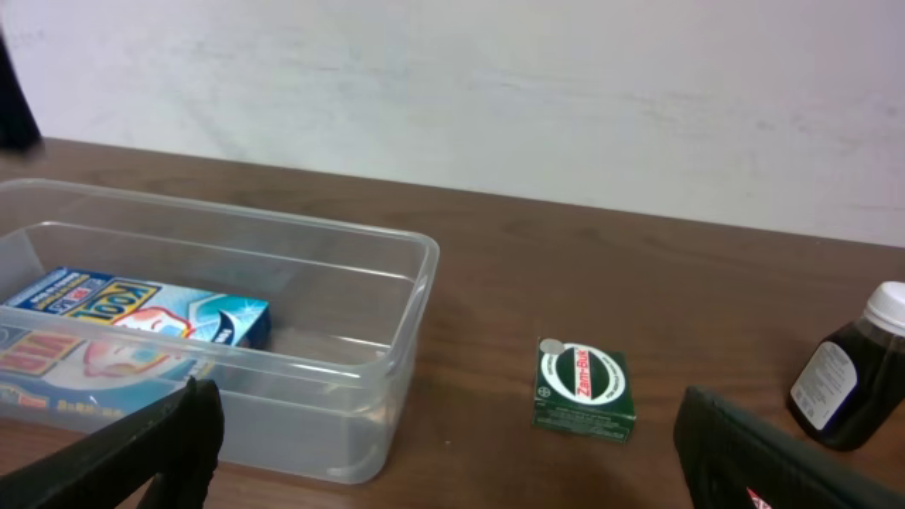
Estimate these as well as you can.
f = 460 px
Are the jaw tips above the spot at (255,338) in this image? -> No.
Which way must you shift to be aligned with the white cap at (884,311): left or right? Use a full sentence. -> Relative to the gripper, the white cap at (884,311) is on the right.
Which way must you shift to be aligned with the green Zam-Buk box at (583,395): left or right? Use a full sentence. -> Relative to the gripper, the green Zam-Buk box at (583,395) is on the right.
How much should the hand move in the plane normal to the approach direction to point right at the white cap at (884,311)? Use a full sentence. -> To center the white cap at (884,311) on the tool axis, the gripper moves 25.4 centimetres to the right and 7.1 centimetres down.
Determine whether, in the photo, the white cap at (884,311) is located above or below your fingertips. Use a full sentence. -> In the photo, the white cap at (884,311) is above the fingertips.
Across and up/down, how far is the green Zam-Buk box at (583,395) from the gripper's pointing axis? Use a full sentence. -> To center the green Zam-Buk box at (583,395) on the tool axis, the gripper moves 8.5 centimetres to the right and 13.2 centimetres down.
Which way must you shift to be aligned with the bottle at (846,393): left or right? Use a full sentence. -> Relative to the gripper, the bottle at (846,393) is on the right.
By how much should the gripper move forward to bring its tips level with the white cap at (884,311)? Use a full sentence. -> Measured along the approach axis, the fingertips are short of the white cap at (884,311) by 15.8 centimetres.
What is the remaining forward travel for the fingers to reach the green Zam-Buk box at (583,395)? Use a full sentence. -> In the gripper's forward direction, the gap from the tips to the green Zam-Buk box at (583,395) measures 15.6 centimetres.
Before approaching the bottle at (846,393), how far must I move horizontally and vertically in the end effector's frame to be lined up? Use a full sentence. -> To line the gripper up with the bottle at (846,393) in its own frame, it should move 24.7 centimetres to the right and 12.7 centimetres down.
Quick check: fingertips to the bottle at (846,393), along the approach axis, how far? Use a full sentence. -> The approach-axis offset between the TCP and the bottle at (846,393) is 15.1 centimetres.
